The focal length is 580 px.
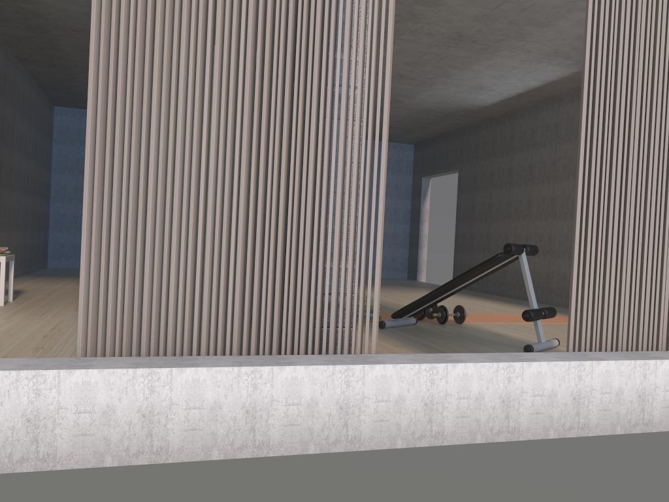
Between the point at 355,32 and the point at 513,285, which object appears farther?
the point at 513,285

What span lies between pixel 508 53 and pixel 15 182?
6181mm

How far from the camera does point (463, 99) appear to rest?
26.4ft

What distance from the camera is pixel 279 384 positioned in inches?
78.4

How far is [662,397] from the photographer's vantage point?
250 cm

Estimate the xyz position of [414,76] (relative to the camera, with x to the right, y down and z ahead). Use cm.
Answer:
(98, -214, 711)

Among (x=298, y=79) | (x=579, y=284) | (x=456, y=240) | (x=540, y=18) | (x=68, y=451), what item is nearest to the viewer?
(x=68, y=451)

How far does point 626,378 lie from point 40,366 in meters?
2.24

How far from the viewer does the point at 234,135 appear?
2.16m

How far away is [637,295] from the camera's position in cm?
270

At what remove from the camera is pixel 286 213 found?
2236mm

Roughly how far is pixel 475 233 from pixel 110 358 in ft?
26.7

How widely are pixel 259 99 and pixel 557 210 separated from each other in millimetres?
6287

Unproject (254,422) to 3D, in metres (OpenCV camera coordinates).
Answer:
(-0.27, 0.58, 1.97)

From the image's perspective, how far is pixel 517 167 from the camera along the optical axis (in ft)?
27.8

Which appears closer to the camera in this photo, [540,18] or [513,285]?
[540,18]

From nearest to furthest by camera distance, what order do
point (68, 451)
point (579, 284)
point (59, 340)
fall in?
1. point (68, 451)
2. point (579, 284)
3. point (59, 340)

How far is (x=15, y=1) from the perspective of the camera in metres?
5.36

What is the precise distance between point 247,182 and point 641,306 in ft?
6.26

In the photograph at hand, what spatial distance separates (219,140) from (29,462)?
1224 millimetres

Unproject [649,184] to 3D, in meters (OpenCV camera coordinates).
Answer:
(1.47, -0.31, 2.70)

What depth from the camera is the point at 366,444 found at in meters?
2.09

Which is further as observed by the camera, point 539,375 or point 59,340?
point 59,340
